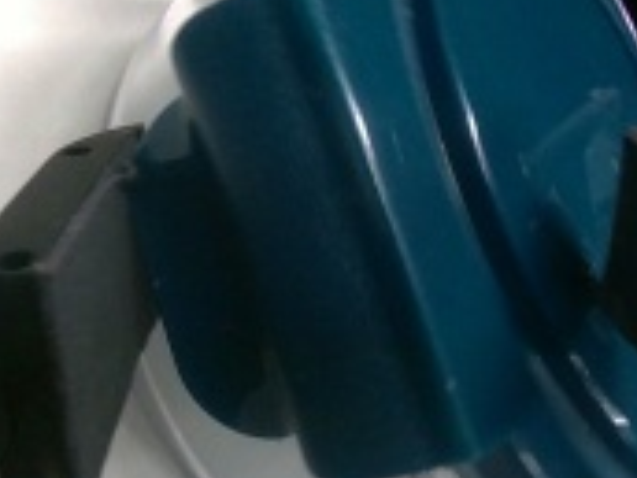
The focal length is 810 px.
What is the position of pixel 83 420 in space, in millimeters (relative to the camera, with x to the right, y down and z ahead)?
(-23, 18, 80)

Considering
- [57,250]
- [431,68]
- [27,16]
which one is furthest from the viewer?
[27,16]

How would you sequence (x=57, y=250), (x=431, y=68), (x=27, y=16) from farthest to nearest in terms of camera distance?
(x=27, y=16), (x=431, y=68), (x=57, y=250)

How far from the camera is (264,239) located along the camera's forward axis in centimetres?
8.4

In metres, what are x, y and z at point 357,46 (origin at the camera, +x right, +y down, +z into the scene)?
(0.004, -0.020, 0.084)

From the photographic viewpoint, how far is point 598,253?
12.3 centimetres

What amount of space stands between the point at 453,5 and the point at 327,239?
0.137 ft

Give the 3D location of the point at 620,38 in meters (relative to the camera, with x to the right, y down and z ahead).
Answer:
(0.071, -0.047, 0.185)

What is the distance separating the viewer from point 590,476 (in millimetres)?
95

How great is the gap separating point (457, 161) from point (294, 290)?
0.027m

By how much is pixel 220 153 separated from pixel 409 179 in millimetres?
20

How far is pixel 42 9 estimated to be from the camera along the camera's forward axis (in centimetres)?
16.3

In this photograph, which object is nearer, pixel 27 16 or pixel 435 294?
pixel 435 294

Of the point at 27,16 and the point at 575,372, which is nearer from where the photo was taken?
the point at 575,372

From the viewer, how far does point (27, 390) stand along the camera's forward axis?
0.251 ft

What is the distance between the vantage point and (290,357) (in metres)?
0.085

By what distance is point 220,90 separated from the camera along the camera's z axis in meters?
0.082

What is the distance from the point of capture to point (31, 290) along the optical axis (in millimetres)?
74

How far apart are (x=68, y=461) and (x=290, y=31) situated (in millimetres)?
47

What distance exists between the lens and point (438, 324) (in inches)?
3.24

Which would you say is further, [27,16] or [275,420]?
[27,16]

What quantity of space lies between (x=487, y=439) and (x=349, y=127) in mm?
35

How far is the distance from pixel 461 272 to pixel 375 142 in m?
0.018
